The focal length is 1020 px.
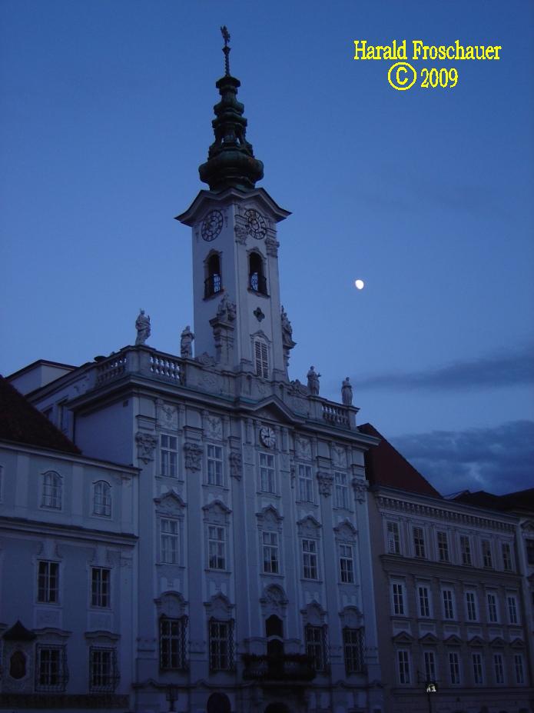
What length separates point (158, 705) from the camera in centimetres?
4038

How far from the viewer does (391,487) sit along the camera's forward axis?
56.3 metres

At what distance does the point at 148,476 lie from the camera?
43.5 m

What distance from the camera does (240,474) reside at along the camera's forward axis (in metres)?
47.7

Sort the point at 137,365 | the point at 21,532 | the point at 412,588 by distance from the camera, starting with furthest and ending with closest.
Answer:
the point at 412,588 → the point at 137,365 → the point at 21,532

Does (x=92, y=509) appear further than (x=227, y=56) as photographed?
No

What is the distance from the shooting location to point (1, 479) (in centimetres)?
3791

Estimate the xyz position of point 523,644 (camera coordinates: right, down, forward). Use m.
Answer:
(15.60, 17.47, 61.88)

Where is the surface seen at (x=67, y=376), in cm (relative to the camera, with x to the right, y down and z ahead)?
(-942, 95, 4819)

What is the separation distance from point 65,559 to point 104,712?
5895 mm

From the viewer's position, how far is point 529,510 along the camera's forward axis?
6756cm

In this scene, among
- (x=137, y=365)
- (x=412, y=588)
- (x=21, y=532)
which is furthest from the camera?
(x=412, y=588)

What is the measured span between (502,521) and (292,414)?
2083cm

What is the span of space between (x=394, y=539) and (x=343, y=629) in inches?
292

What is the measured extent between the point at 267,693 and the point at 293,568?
6360 millimetres

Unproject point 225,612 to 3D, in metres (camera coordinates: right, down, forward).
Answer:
(-1.83, 11.27, 44.84)

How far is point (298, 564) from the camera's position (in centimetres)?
4909

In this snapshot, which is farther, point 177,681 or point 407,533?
point 407,533

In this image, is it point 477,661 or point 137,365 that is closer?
point 137,365

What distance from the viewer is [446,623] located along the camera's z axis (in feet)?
186

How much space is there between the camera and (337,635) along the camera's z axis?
1954 inches

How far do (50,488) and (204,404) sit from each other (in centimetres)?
994

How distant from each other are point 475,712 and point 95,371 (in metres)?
28.8
